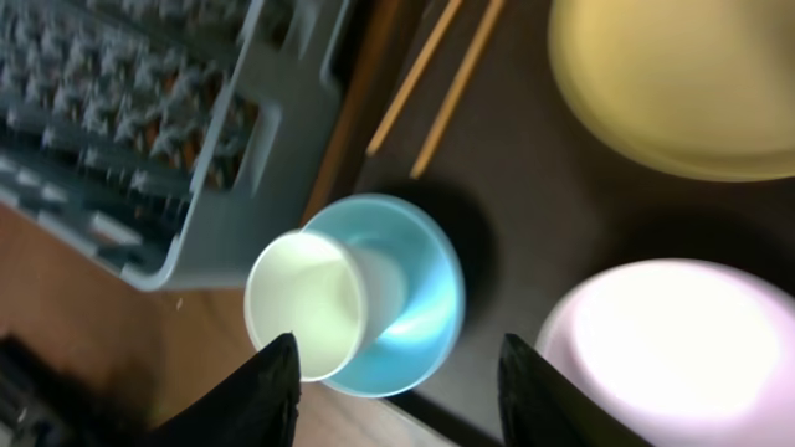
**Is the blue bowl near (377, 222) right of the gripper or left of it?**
left

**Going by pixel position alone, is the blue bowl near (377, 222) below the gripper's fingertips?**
no

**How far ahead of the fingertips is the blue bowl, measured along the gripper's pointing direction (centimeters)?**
16.5 cm

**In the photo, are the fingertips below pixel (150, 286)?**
yes

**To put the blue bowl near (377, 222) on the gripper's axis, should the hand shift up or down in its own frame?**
down

